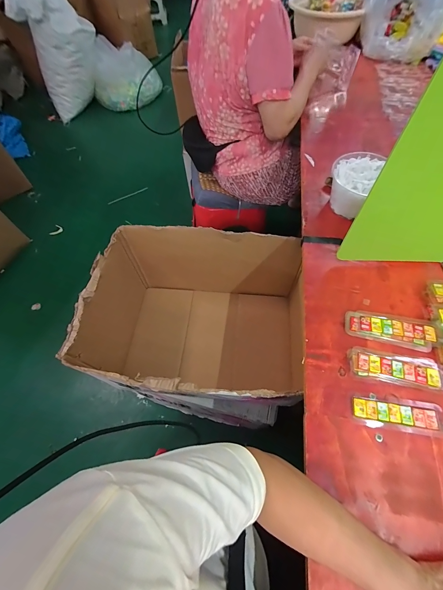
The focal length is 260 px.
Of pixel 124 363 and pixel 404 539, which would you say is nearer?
pixel 404 539

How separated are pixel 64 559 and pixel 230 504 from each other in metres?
0.167

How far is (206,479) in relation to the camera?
0.243 m

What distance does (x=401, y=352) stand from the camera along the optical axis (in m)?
0.452

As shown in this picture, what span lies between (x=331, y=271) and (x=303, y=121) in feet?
1.921

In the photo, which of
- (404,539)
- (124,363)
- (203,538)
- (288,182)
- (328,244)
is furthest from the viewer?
(288,182)

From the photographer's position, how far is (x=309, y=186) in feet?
2.206

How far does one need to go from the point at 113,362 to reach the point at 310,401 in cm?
53.4

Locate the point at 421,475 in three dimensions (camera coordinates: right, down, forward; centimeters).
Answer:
(28.1, 25.4, 37.3)

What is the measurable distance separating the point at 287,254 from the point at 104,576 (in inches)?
26.37

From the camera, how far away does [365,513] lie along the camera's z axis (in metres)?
0.358

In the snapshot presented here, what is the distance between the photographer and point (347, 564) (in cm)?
30.0

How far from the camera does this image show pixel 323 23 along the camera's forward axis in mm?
1082

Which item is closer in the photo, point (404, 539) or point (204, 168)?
point (404, 539)

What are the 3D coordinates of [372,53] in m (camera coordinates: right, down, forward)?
(0.590, -0.945, 1.012)

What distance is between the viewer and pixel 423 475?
37.2 cm

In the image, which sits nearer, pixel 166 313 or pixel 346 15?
pixel 166 313

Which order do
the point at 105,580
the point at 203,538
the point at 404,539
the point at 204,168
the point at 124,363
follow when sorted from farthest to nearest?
the point at 204,168
the point at 124,363
the point at 404,539
the point at 203,538
the point at 105,580

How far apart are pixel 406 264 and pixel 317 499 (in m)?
0.457

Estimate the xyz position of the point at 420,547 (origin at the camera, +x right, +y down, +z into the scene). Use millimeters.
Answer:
(253, 321, 338)

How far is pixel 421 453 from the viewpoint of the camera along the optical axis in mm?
385

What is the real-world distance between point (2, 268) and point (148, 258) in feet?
4.100

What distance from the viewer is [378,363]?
425 mm
